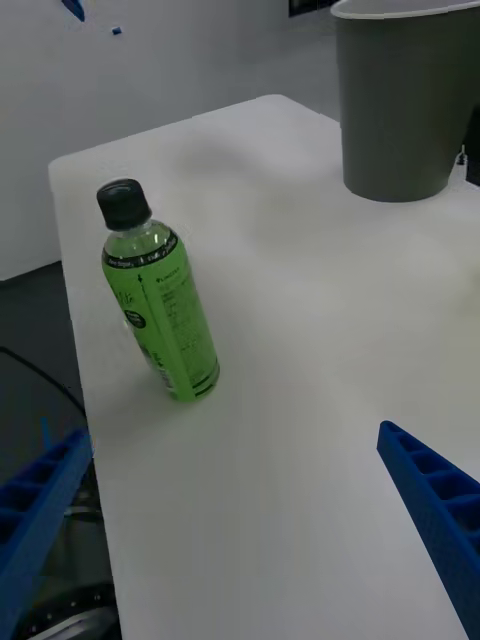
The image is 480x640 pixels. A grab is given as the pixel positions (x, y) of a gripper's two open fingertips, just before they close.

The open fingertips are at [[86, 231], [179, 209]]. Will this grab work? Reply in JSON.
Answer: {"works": true}

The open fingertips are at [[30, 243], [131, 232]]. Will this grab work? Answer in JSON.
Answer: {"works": false, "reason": "finger_hits_object"}

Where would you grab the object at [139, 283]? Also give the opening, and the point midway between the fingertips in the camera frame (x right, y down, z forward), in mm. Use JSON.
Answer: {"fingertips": [[77, 241], [184, 228]], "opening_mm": 76, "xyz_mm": [-72, -60, 268]}

